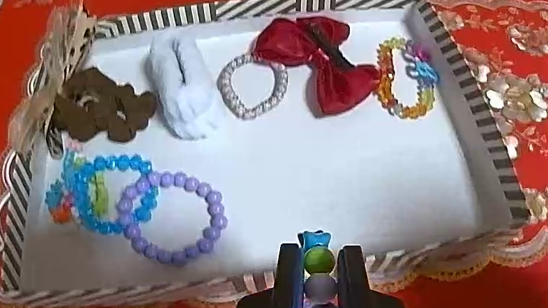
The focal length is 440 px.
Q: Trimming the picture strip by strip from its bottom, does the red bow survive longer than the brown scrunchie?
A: yes
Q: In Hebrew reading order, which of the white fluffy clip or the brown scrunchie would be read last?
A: the brown scrunchie
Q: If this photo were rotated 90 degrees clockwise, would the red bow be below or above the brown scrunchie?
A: below
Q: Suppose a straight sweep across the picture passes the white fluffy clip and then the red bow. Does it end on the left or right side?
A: right
